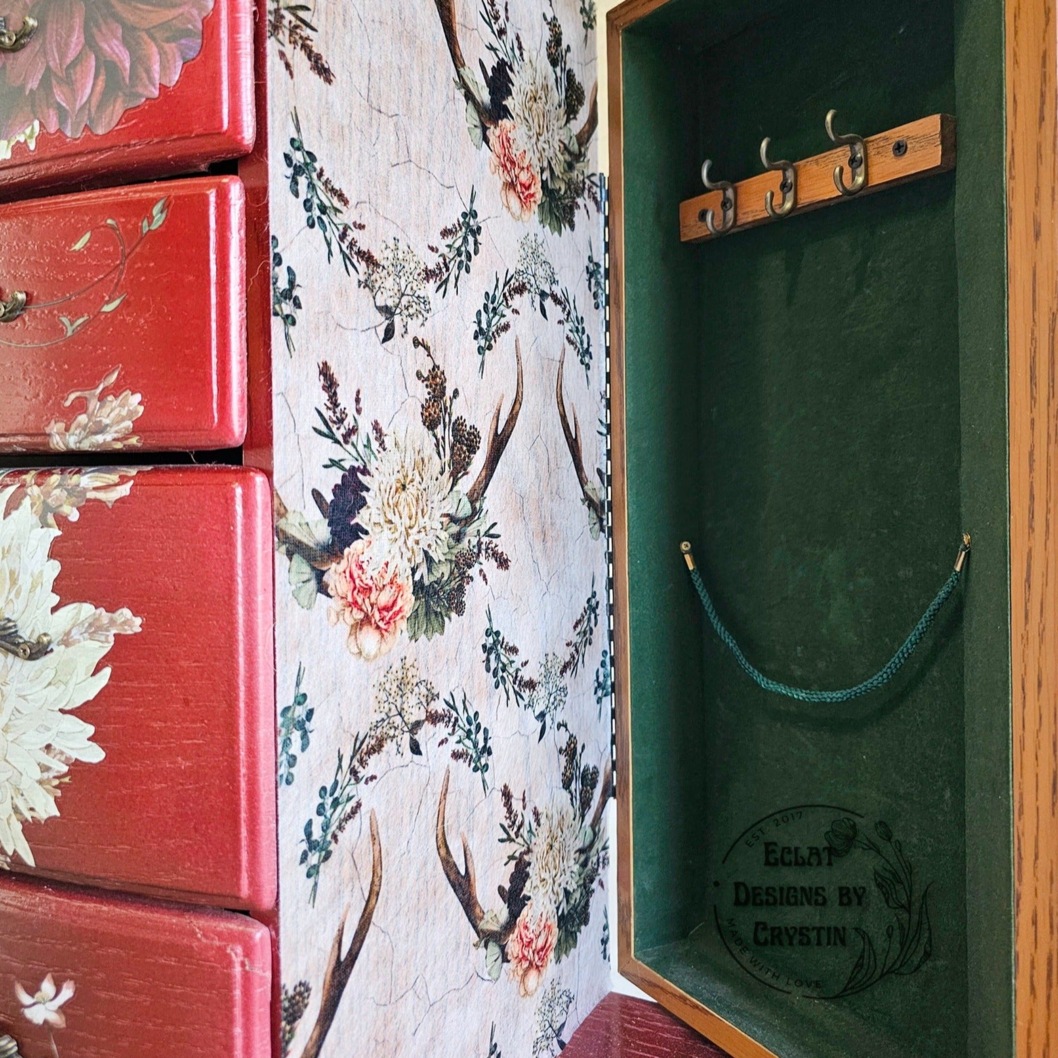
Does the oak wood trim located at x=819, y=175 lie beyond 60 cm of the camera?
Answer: No
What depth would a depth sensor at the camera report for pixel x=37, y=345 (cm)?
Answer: Around 38.4 cm
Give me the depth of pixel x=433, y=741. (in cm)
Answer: Around 42.2 cm
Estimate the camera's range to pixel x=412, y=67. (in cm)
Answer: Around 41.4 cm
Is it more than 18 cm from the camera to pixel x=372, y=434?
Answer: Yes
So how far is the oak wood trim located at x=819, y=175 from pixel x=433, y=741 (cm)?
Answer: Around 23.1 cm
